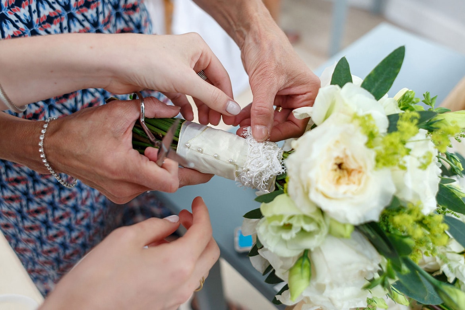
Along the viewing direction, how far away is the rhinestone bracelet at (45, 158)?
About 49.2 centimetres.
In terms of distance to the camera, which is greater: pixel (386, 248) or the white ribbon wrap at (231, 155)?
The white ribbon wrap at (231, 155).
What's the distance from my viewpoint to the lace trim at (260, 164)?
About 47.9 centimetres.
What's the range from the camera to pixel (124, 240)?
About 38.8 centimetres.
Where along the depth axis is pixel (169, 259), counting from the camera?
About 38.5 centimetres.
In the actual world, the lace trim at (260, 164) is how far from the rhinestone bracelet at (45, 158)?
About 22.5 centimetres.
